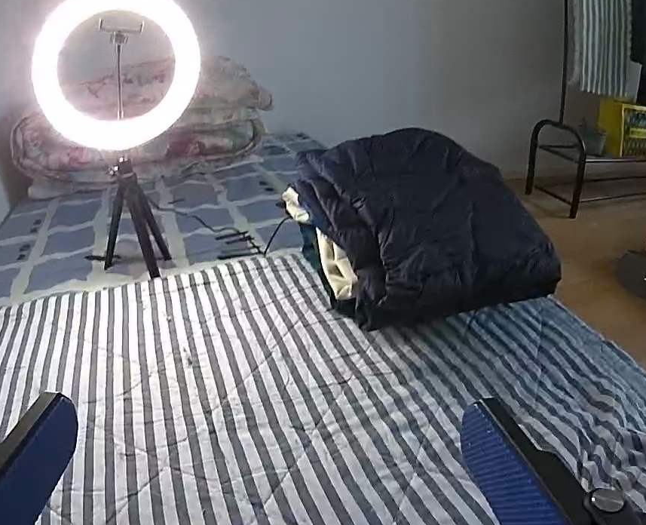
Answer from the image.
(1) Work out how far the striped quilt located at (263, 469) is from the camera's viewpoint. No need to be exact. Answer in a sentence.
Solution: It's about 38 centimetres away.
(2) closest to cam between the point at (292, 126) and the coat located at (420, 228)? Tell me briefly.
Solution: Closer: the coat located at (420, 228)
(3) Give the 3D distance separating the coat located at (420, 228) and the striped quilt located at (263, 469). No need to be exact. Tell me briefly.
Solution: Roughly 32 centimetres.
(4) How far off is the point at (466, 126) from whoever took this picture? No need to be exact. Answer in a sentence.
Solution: It's about 201 centimetres away.
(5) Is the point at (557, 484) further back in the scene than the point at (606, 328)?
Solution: No
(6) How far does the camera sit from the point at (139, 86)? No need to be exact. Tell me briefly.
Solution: 108 centimetres.
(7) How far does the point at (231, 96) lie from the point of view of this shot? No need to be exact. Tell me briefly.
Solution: Roughly 114 centimetres.
